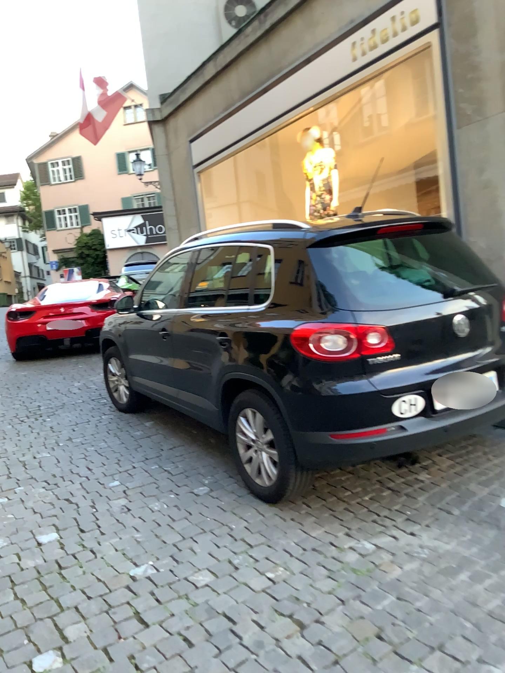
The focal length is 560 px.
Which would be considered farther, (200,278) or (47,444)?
(47,444)

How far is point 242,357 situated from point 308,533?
105 centimetres

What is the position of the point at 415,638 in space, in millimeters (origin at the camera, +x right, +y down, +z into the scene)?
(602, 1136, 2045)

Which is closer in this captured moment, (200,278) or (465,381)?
(465,381)

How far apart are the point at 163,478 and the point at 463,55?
364cm

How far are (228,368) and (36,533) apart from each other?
141 cm

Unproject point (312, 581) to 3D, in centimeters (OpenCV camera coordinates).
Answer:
(27, 110, 244)

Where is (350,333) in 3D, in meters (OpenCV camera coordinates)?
(0.51, 0.02, 2.87)

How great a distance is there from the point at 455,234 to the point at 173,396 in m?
2.54

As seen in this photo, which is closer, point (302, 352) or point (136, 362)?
point (302, 352)

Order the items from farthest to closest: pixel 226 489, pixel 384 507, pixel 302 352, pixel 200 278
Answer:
pixel 200 278, pixel 226 489, pixel 384 507, pixel 302 352

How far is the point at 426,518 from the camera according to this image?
2.96 m

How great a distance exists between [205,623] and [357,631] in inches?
23.4

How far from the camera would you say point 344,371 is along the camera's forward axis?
9.34ft

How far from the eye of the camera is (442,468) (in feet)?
11.7

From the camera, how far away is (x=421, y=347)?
2.92 metres

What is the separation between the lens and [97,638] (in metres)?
2.14

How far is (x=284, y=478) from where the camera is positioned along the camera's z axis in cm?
319

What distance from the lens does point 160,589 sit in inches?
96.9

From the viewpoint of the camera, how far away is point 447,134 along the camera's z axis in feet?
13.8

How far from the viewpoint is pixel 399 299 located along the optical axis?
289cm

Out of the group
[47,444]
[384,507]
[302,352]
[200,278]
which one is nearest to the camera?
[302,352]

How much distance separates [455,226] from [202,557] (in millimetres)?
3074
